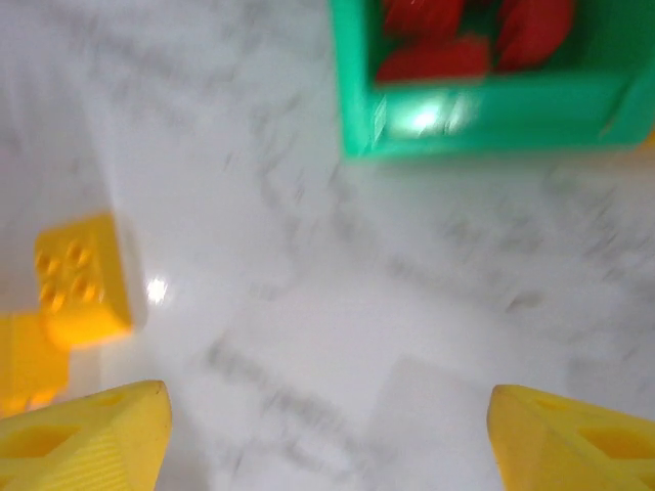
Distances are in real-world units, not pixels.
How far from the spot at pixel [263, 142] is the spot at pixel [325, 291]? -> Best guess: 8.2 cm.
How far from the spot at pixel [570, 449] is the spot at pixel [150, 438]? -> Best guess: 7.9 cm.
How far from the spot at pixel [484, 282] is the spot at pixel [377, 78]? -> Best guess: 10.2 cm.
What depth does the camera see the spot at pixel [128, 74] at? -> Close to 22.0 cm.
